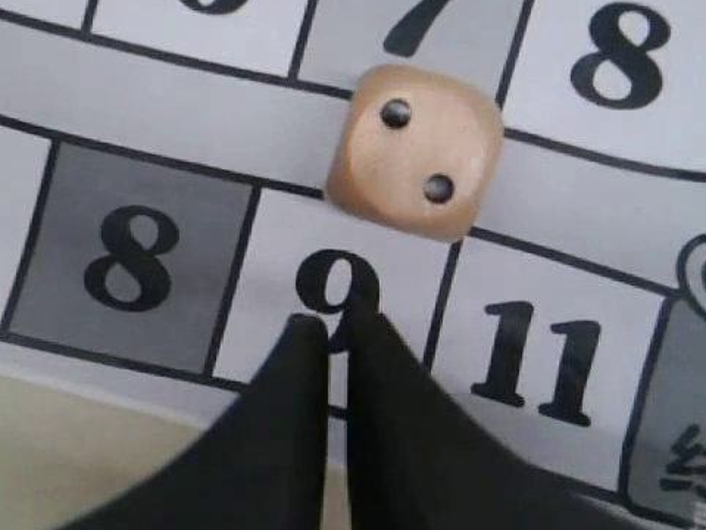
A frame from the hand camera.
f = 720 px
**Question:** closer one? the die / the board
Reply in plain English.
**Answer:** The nearer one is the die.

**Question:** Width across the die, please. Answer in centimetres. Reply in plain English.
**Answer:** I'd put it at 2.8 centimeters.

